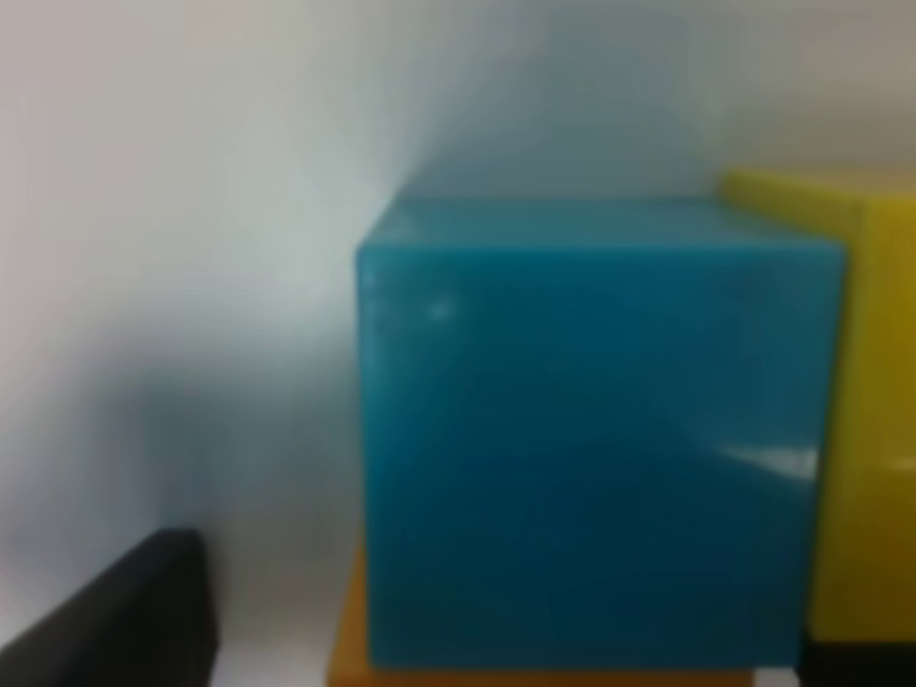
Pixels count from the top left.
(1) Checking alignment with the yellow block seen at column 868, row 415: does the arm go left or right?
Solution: Right
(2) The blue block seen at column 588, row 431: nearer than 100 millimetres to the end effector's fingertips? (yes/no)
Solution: Yes
